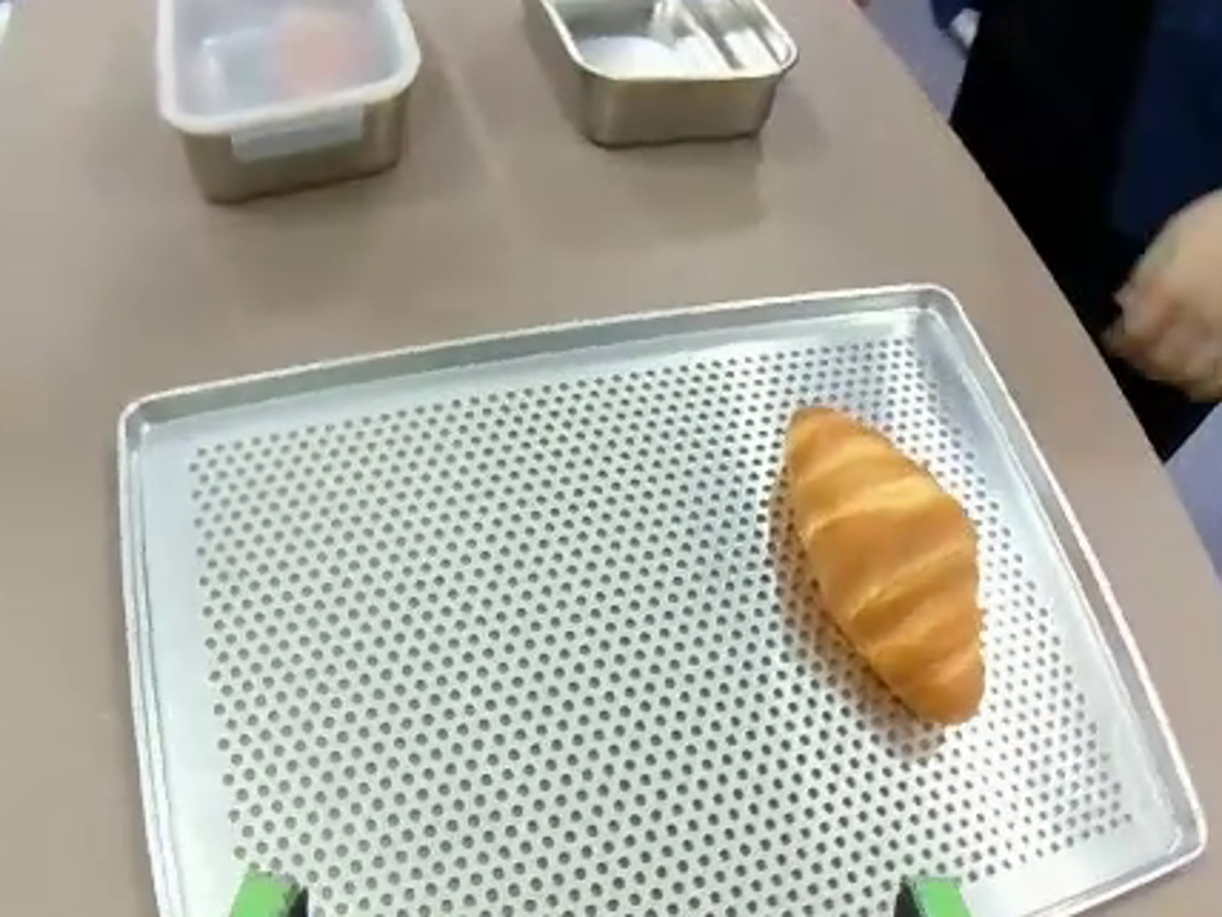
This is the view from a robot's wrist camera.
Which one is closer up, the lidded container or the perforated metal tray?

the perforated metal tray

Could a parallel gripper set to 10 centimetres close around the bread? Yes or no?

yes

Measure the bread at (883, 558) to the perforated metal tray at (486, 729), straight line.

around 16.3 centimetres

